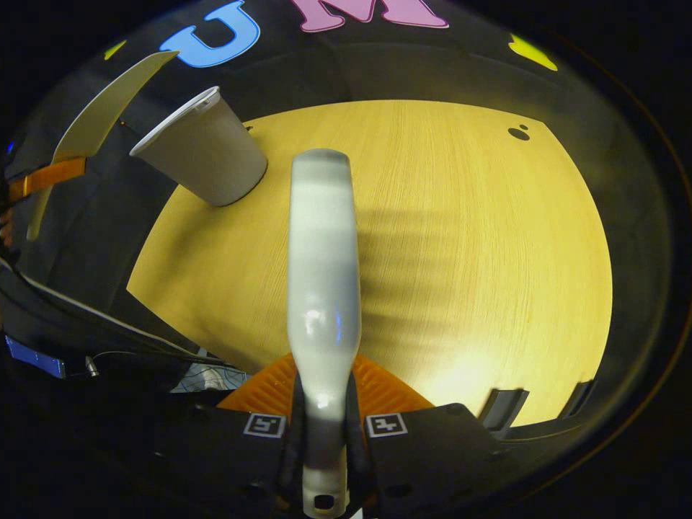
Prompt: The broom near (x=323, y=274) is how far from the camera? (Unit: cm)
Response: 10.6 cm

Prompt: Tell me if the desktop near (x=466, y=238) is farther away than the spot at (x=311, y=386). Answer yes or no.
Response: yes

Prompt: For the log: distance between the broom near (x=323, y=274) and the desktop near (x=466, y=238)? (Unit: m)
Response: 0.258 m

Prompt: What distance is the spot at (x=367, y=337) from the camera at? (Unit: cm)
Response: 27.2 cm

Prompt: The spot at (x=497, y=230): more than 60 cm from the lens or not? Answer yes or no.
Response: no

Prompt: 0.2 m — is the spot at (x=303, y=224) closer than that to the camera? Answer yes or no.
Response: yes

